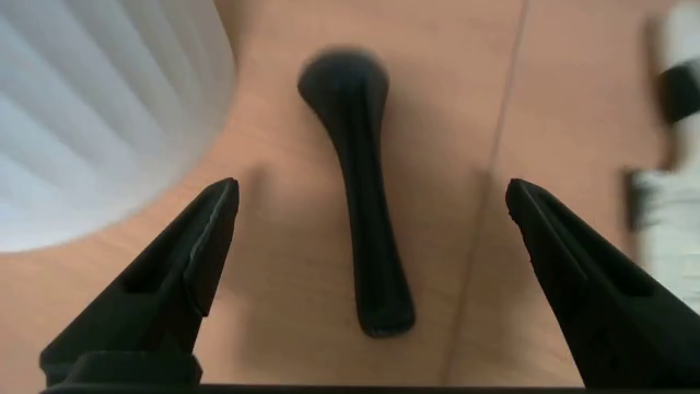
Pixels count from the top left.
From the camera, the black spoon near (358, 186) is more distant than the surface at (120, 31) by 2 in.
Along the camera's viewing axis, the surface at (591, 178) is 7 in out.
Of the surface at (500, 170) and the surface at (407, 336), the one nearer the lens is the surface at (407, 336).
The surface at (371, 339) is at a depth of 5 in.
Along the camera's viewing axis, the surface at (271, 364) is 5 in out.
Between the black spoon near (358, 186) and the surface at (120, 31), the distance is 3 in.
